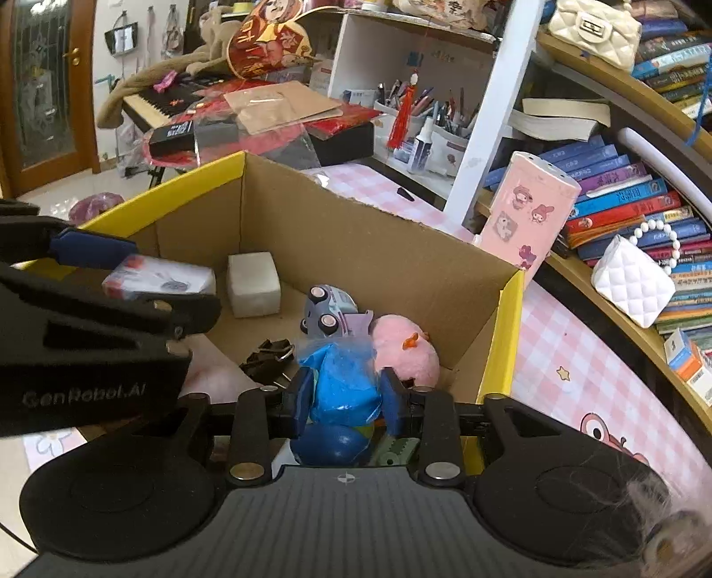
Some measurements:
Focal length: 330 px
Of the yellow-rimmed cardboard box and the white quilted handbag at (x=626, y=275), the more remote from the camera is the white quilted handbag.
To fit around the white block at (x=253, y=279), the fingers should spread 4 centimetres.
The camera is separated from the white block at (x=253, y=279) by 27 centimetres.
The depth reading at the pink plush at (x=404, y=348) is 22 centimetres.
